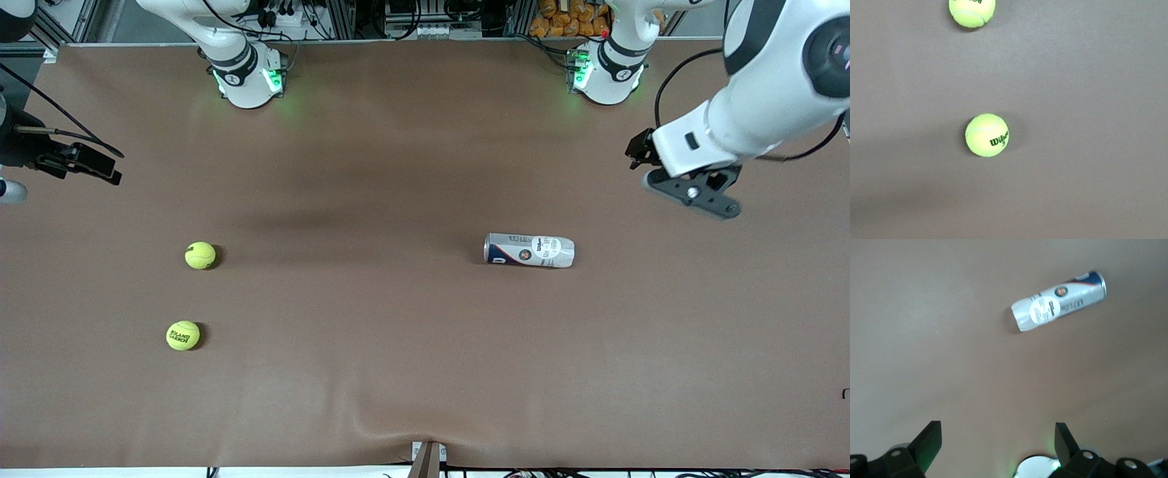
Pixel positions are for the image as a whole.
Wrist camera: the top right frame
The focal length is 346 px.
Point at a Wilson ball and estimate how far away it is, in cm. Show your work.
Position in the image: (987, 135)
Endpoints: (965, 135), (1009, 135)
Size in pixels = 1009 - 965 = 44 px
Real size: about 6.7 cm
Depth = focal length * real size / size in pixels = 346 * 6.7 / 44 = 52.7 cm
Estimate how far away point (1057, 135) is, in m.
0.576
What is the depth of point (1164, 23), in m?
0.533
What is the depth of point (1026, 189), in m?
0.598
